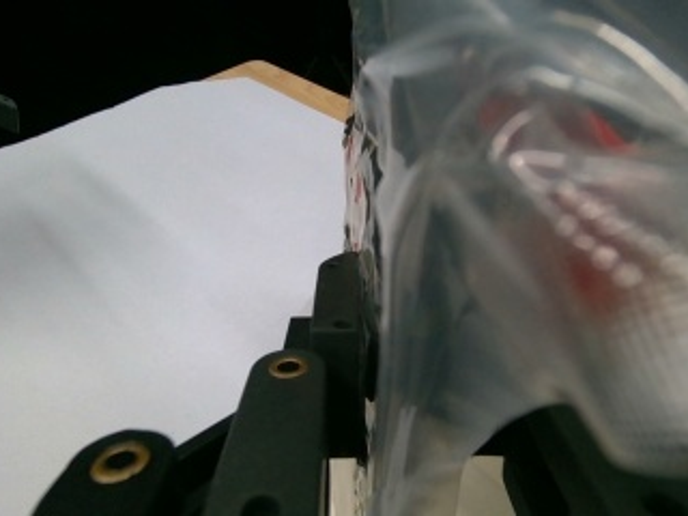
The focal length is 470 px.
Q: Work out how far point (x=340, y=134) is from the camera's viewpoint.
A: Approximately 584 millimetres
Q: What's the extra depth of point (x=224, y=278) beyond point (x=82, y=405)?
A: Approximately 81 millimetres
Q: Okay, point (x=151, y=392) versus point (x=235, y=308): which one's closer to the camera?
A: Point (x=151, y=392)
